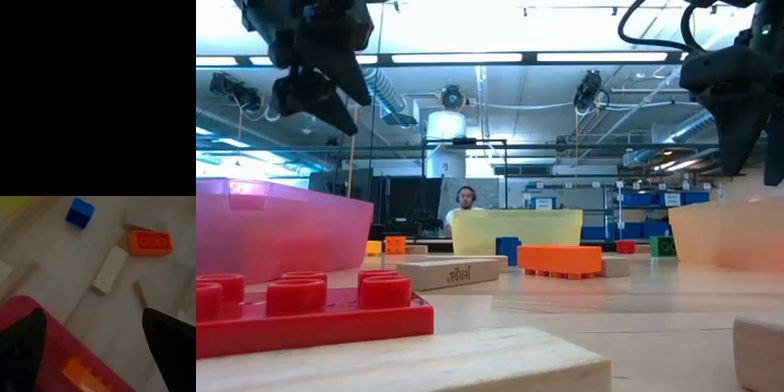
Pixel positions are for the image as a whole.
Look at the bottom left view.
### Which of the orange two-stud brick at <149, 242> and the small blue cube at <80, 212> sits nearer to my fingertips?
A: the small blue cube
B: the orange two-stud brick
A

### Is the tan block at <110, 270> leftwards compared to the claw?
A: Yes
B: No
B

